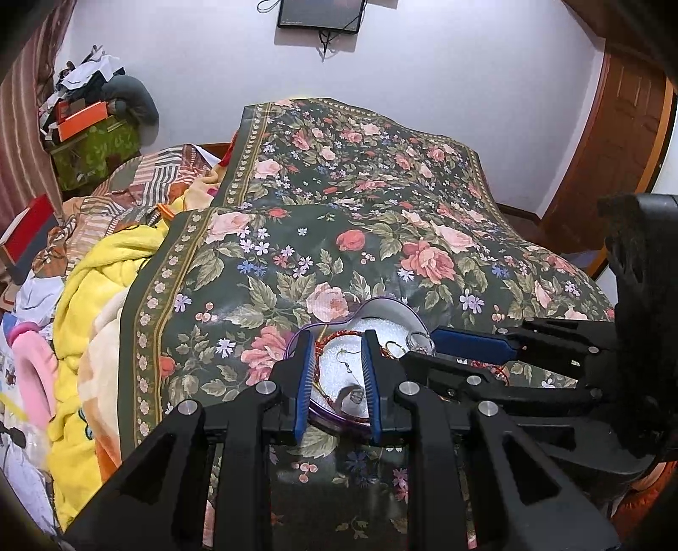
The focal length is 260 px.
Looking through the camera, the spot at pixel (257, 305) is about 20.2cm away.
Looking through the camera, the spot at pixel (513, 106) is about 119.2cm away.
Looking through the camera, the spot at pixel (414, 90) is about 117.3cm away.
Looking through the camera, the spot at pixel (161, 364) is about 15.4cm away.
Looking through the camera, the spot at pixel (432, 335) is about 16.2cm away.
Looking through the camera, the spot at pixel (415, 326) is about 18.1cm away.
